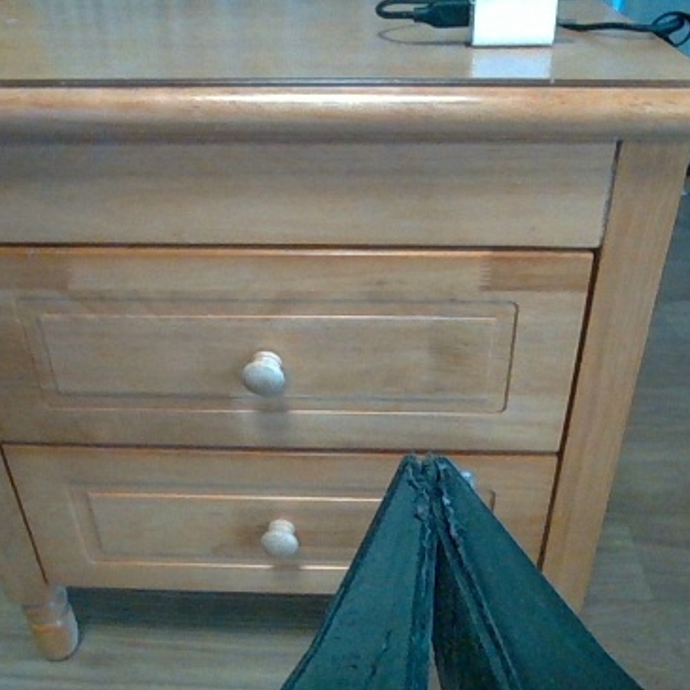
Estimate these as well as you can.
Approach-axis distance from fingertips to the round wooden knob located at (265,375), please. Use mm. 283 millimeters
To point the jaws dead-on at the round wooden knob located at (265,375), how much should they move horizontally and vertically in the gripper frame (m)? left: 0.055 meters and down: 0.184 meters
